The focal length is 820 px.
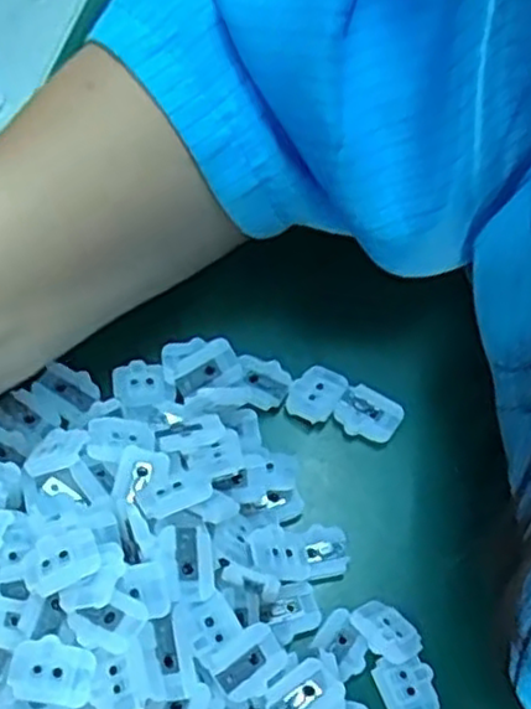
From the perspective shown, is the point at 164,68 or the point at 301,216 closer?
the point at 164,68

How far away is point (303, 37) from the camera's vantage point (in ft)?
0.83

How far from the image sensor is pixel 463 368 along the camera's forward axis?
0.31 meters

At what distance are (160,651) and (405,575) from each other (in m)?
0.09

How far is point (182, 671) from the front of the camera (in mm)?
210

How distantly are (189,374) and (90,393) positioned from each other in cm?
3.5

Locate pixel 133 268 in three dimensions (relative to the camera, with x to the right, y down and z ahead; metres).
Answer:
(-0.041, -0.025, 0.259)

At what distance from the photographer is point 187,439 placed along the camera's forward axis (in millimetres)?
259

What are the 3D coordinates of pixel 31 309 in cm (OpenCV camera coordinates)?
(-6.6, -1.2, 23.4)

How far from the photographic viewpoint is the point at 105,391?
0.936 ft

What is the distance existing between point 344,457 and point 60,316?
0.349ft

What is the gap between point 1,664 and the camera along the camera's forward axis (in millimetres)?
206

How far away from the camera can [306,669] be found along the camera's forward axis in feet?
0.73

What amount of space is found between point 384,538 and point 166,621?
0.09 m

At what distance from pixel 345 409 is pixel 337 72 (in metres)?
0.10

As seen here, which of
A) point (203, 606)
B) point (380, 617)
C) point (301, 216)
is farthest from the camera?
point (301, 216)

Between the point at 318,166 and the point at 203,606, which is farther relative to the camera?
the point at 318,166

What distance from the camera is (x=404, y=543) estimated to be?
27.0cm

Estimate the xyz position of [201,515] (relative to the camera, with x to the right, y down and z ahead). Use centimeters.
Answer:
(-1.9, 4.7, 23.6)

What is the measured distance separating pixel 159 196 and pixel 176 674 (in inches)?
5.46

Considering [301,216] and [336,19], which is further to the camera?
[301,216]

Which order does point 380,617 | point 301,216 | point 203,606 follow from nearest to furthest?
point 203,606
point 380,617
point 301,216

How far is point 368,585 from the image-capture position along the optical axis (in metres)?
0.26
